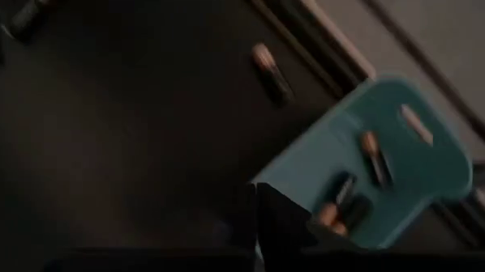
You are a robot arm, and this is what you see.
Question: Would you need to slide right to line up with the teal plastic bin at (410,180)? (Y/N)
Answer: Y

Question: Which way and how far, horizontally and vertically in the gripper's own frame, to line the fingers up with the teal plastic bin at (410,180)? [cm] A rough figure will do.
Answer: 14 centimeters to the right and 4 centimeters down

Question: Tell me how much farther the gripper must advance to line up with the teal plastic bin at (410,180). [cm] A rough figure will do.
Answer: ~10 centimeters

